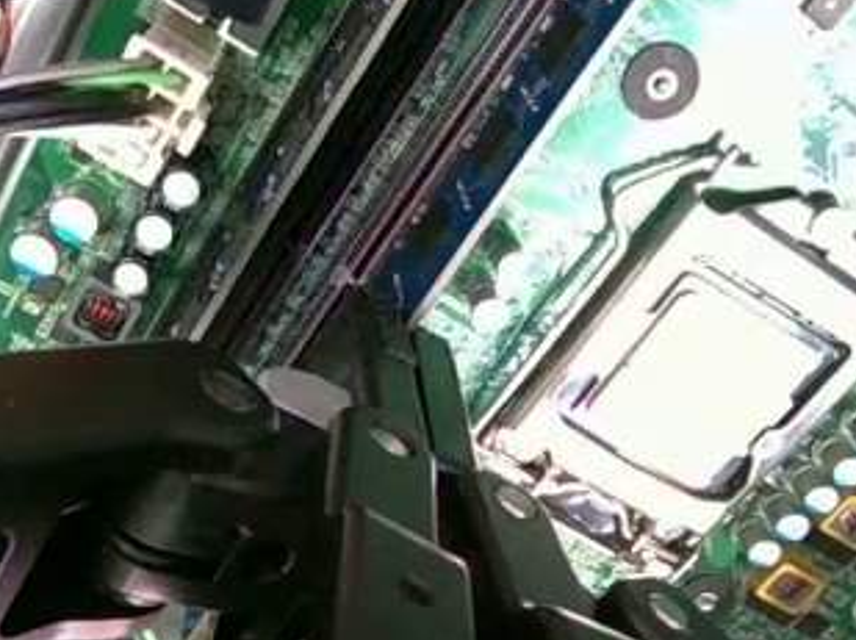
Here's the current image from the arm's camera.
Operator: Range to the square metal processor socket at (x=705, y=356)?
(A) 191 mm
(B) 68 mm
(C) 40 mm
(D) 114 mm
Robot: A
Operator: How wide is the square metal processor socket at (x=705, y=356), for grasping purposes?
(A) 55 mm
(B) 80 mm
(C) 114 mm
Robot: A
